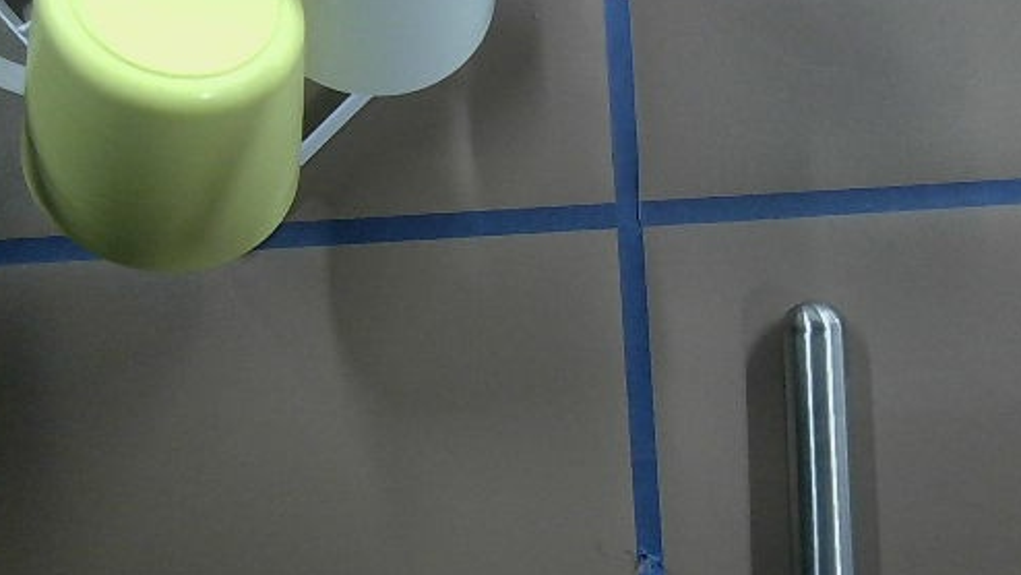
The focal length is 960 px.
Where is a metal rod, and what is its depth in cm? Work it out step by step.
Position in the image: (815, 367)
Edge pixels: (801, 544), (852, 542)
Size in pixels = √((852 - 801)² + (544 - 542)²) = 51 px
True size ≈ 1.9 cm
Depth = focal length × true size / size in pixels = 960 × 1.9 / 51 = 35.8 cm
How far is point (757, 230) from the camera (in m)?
0.37
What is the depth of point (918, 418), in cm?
37.0
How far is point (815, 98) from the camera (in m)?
0.37
